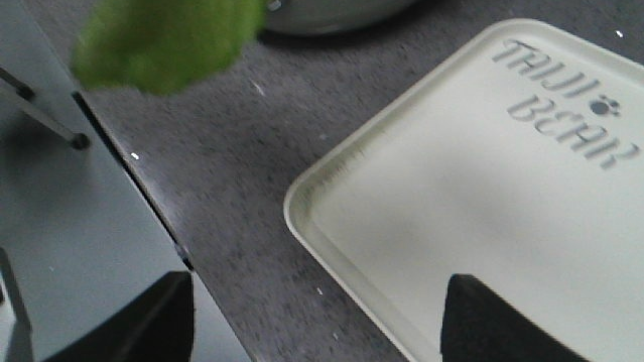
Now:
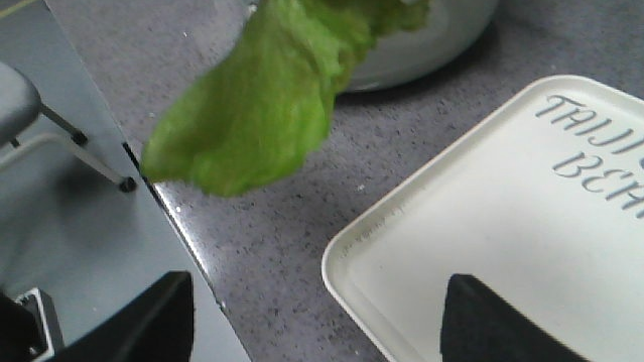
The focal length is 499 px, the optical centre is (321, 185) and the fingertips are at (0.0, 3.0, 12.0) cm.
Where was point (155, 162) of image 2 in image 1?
[89, 63]
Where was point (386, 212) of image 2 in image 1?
[347, 155]
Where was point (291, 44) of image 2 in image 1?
out of view
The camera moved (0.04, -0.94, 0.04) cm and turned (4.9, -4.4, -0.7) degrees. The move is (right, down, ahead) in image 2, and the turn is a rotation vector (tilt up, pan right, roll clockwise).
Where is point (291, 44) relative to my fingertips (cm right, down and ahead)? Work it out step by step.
Match in image 1: out of view, so can't triangulate
Depth by eye ≈ 15.5 cm
Right of the camera = (x - centre x) * depth / focal length = (291 - 321) * 15.5 / 499 = -0.9 cm
Down from the camera = (y - centre y) * depth / focal length = (44 - 185) * 15.5 / 499 = -4.4 cm
Offset = (right, down, depth) - fingertips = (-0.9, -4.4, 15.5) - (0.0, 3.0, 12.0) = (-0.9, -7.4, 3.5) cm
Is that point where the fingertips would close? no
